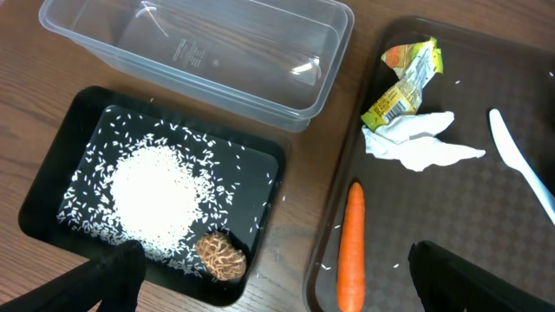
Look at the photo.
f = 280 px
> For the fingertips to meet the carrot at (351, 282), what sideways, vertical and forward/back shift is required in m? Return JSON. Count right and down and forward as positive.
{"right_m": 0.077, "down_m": 0.182, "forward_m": 0.139}
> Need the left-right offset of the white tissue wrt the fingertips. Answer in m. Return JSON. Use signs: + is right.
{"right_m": 0.142}
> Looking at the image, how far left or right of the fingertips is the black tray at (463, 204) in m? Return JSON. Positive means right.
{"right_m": 0.221}
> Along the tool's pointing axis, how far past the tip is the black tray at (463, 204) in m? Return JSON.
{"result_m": 0.206}
